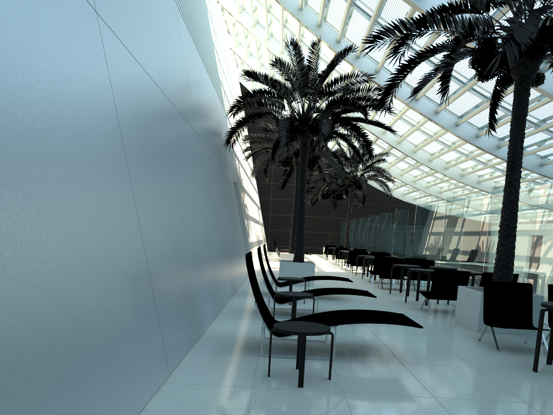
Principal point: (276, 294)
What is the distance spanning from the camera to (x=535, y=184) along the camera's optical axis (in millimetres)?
9279

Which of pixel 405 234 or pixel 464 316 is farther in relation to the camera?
pixel 405 234

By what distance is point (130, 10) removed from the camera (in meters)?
5.33

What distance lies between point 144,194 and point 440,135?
19.2 meters

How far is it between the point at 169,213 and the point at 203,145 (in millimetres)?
4582

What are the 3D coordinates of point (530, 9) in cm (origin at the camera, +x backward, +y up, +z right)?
(-660, 400, 355)

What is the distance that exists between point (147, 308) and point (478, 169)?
22527mm

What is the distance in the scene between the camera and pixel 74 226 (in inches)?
116

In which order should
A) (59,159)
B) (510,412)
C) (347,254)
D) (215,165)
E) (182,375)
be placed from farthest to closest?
(347,254) → (215,165) → (182,375) → (510,412) → (59,159)

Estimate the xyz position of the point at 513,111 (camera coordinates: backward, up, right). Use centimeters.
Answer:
(-771, 301, 388)

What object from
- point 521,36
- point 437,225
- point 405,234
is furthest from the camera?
point 405,234

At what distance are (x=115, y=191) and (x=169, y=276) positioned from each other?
143 centimetres

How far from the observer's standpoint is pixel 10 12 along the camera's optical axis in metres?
2.58

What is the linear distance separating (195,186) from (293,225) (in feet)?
38.5

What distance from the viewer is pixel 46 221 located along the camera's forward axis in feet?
8.51

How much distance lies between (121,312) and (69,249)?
0.79 m

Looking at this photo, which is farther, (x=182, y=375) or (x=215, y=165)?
(x=215, y=165)

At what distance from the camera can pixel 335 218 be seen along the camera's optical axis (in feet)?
124

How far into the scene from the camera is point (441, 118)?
18810mm

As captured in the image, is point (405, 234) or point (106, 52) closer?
point (106, 52)

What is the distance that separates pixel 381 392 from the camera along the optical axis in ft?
14.2

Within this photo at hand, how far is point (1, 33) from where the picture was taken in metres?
2.45

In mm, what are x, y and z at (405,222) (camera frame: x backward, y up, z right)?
(-18547, 2845, 5074)
